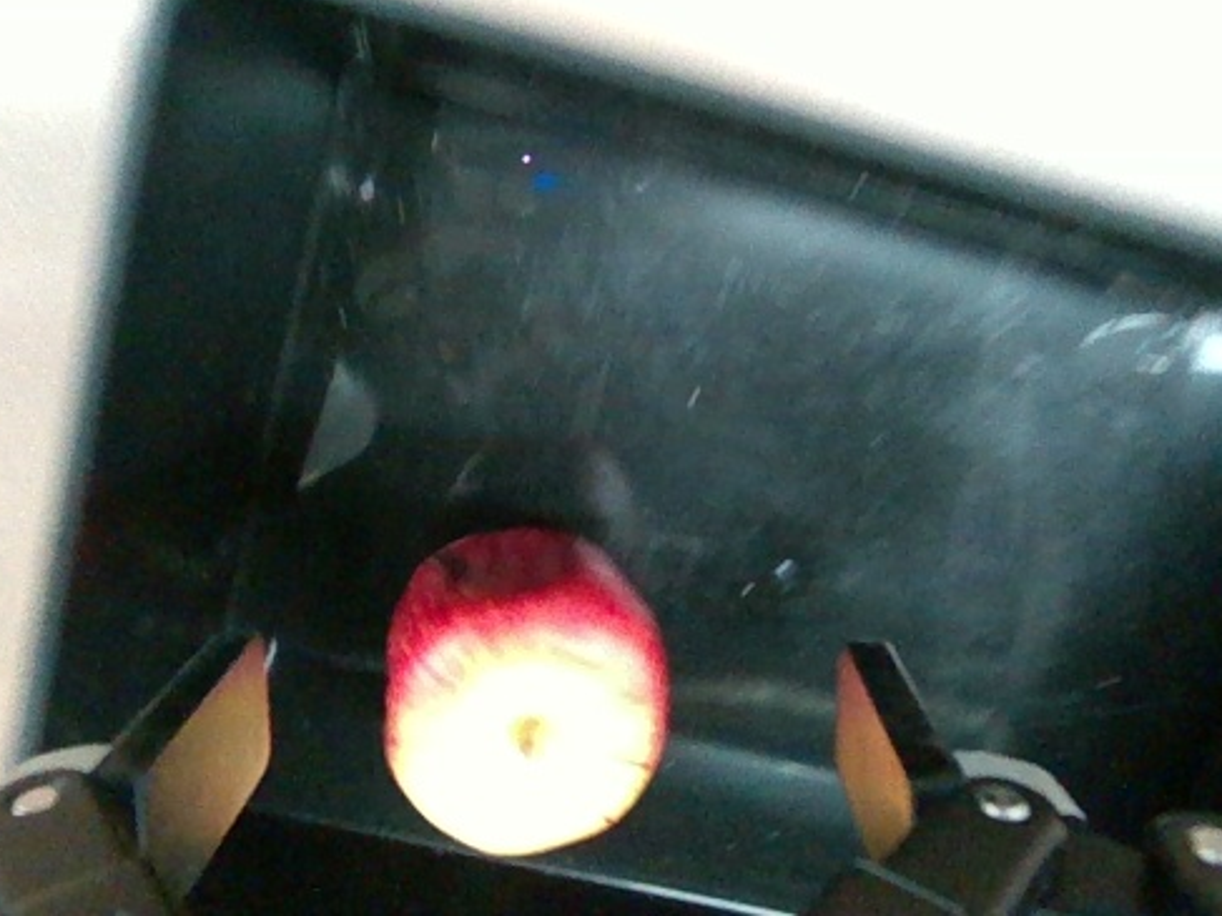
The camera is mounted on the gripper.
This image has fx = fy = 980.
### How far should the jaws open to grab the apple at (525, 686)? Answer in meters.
Best guess: 0.069 m.

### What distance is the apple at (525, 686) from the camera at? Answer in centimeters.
It's roughly 22.1 cm from the lens.

